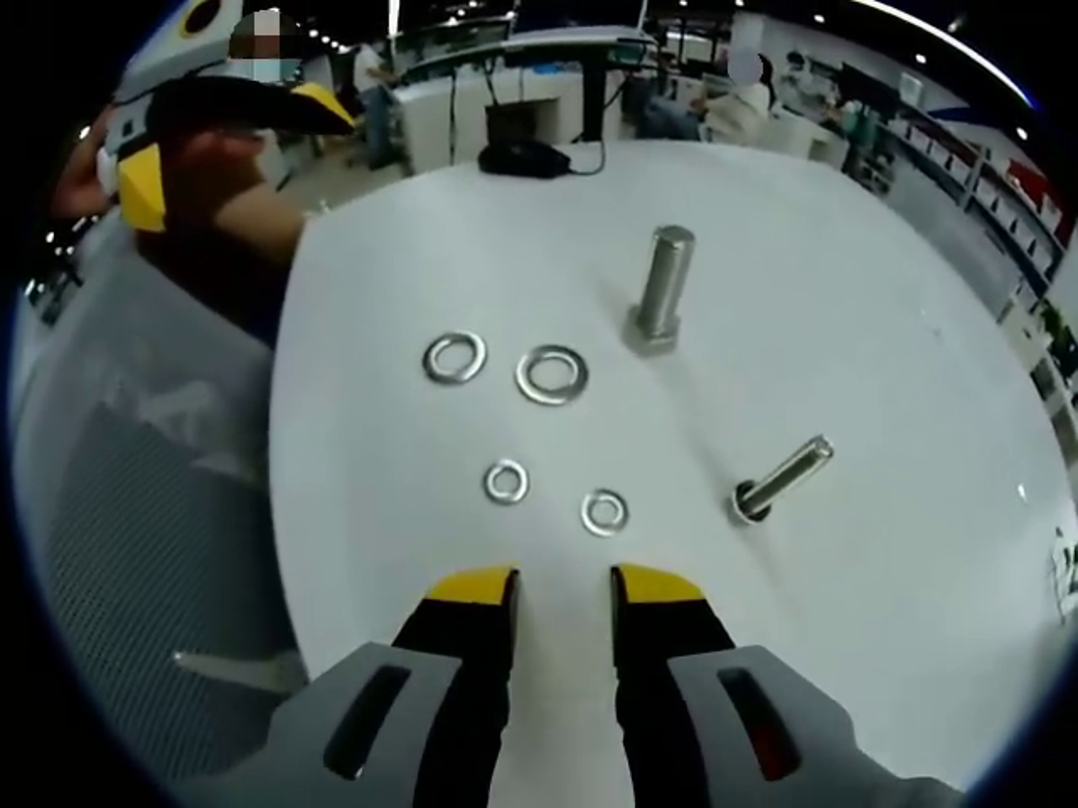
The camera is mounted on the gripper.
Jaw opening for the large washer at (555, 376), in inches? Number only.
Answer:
1.4
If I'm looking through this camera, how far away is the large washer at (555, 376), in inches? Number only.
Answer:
7.0
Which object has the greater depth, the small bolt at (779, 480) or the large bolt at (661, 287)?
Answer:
large bolt
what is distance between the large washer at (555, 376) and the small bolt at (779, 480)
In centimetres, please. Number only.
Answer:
11.5
